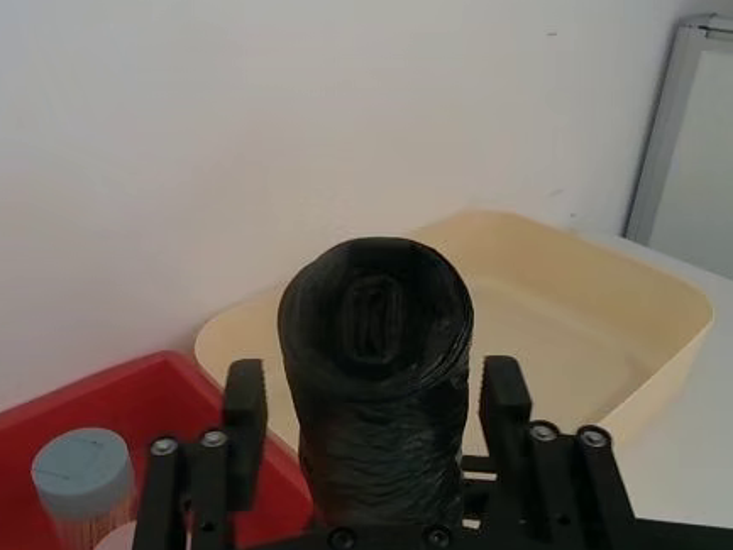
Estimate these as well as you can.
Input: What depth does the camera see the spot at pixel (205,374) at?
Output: 44.5 cm
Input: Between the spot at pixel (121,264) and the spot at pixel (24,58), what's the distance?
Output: 13.3 cm
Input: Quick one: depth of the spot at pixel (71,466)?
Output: 34.7 cm
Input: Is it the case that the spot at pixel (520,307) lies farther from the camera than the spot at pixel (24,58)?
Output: yes
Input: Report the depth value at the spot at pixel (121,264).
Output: 42.1 cm
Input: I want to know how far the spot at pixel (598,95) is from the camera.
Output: 71.4 cm
